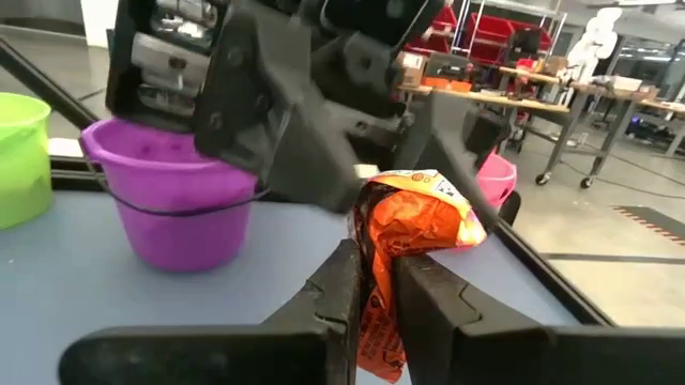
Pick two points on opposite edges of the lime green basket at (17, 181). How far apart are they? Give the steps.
True size ≈ 14.7 cm
Opposite edges: (26, 96), (26, 220)
Size in pixels = 220 − 96 = 124 px
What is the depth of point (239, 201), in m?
0.330
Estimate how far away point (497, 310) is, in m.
0.064
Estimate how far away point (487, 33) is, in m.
4.049
